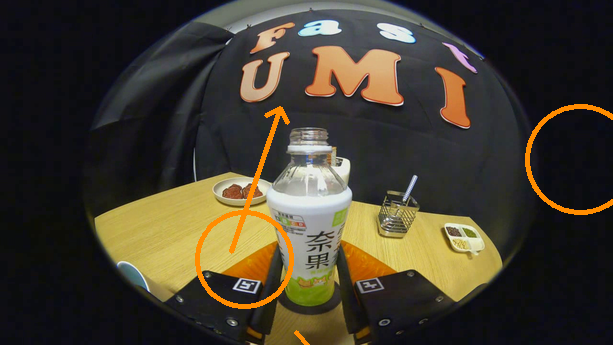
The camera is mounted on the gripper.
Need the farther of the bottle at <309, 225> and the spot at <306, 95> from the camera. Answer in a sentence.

It's the spot at <306, 95>.

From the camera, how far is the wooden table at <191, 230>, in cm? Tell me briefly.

24.4cm or so.

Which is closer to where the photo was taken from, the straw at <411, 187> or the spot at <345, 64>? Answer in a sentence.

The straw at <411, 187> is closer.

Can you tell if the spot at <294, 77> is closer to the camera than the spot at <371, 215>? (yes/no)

No.

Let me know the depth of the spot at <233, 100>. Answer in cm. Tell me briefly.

Estimated at 61.2cm.

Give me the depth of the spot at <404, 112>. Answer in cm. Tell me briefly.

Estimated at 36.7cm.

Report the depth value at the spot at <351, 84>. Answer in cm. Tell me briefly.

Close to 39.7cm.

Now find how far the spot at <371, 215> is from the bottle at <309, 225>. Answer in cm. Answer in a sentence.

They're about 32.2cm apart.

